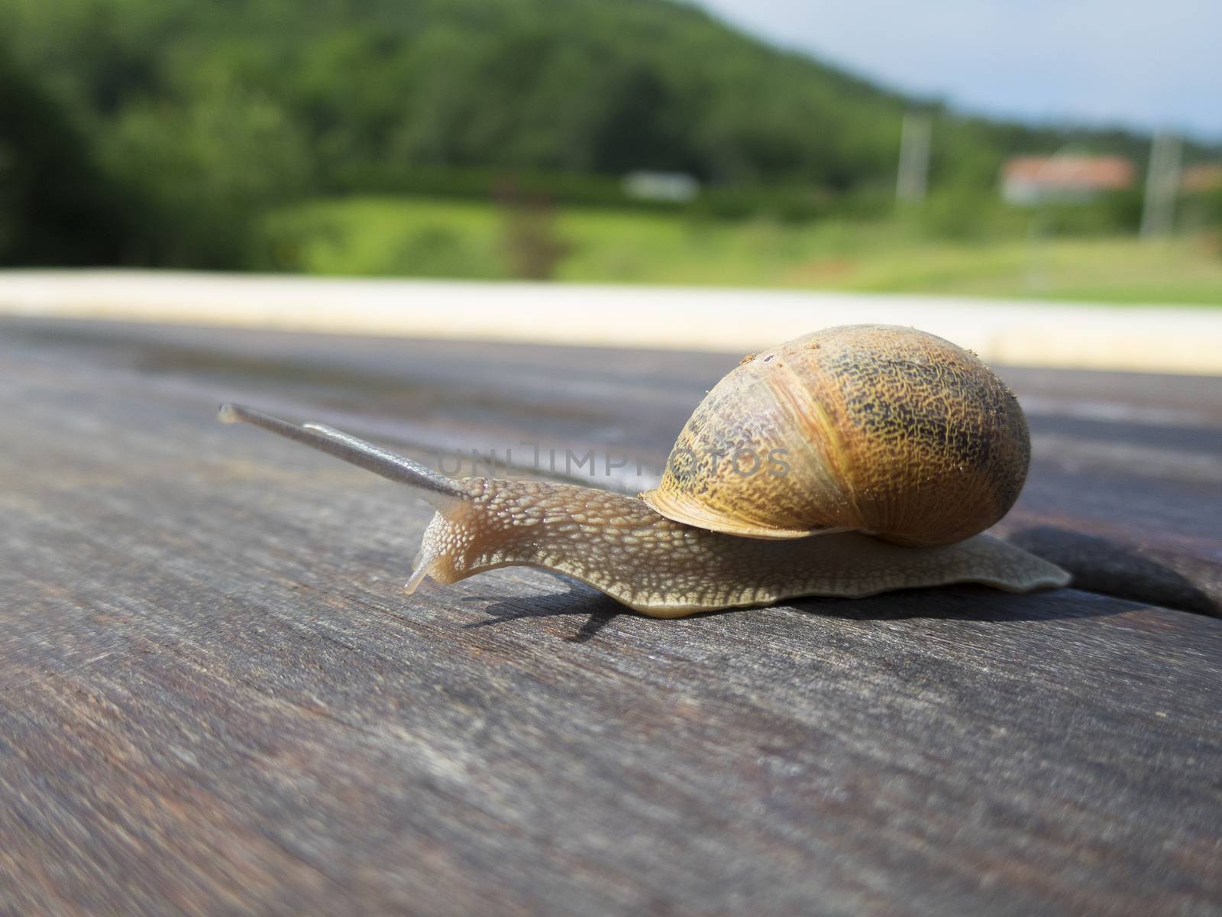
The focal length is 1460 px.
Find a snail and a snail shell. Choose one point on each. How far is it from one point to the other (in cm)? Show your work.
Snail: pixel (764, 484), depth ~ 12.3 cm
Snail shell: pixel (851, 443), depth ~ 12.1 cm
Offset across the image ~ 0.8 cm
Depth offset = 12.3 - 12.1 = 0.2 cm
Total distance = sqrt(offset across the image**2 + depth offset**2) = sqrt(0.8**2 + 0.2**2) = 0.8 cm
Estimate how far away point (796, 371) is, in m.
0.123
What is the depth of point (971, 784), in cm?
9.1
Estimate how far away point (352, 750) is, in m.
0.094
